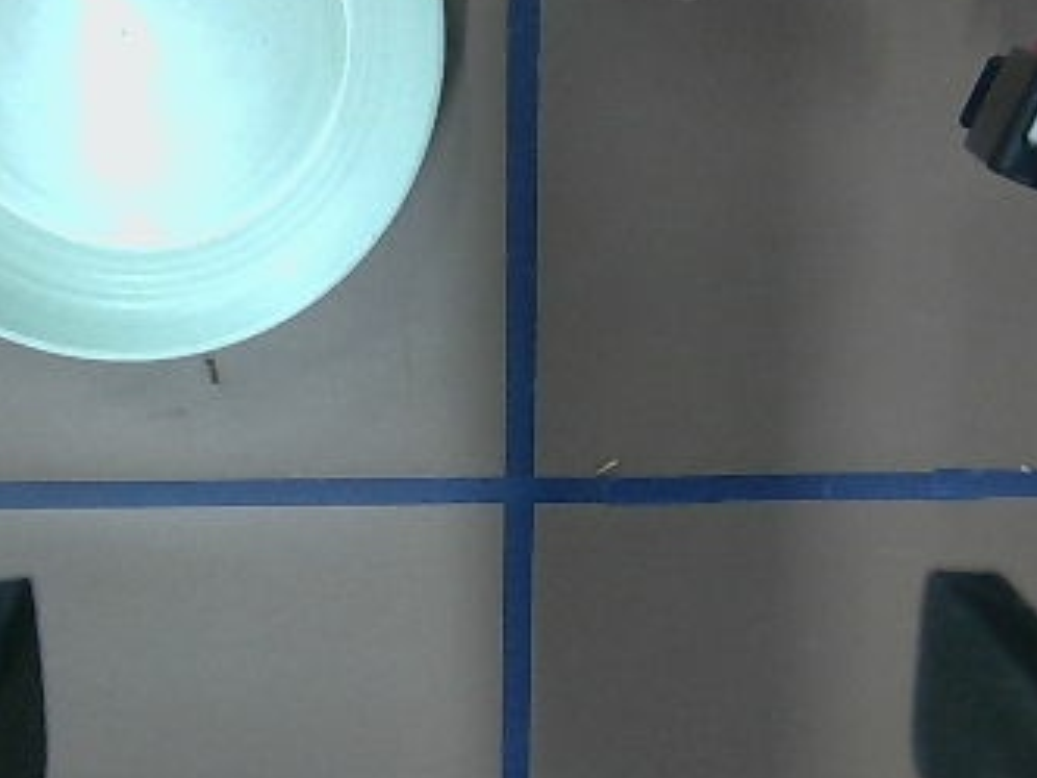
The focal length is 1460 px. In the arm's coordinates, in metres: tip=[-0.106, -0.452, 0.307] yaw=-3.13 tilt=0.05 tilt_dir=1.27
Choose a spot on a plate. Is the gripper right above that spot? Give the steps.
Plate: at (114, 1)
Going straight down, the gripper lands at: (446, 122)
Gap right in the image ≈ -0.100 m
Gap up in the image ≈ 0.040 m
Image right, in the arm's axes = (cos(yaw), sin(yaw)) = (cos(-3.13), sin(-3.13)) = (-1.000, -0.012)
Image up, in the arm's axes = (-sin(yaw), cos(yaw)) = (0.012, -1.000)
Move = gap right × image right + gap up × image up = -0.100 × (-1.000, -0.012) + 0.040 × (0.012, -1.000) = (0.100, -0.039) m
New position = tip + move = (-0.106, -0.452) + (0.100, -0.039) = (-0.006, -0.491) m
Distance to move = √(0.100² + (-0.039)²) = 0.107 m
Lined up (within 0.02 m)? 0.107 ≥ 0.02, so no
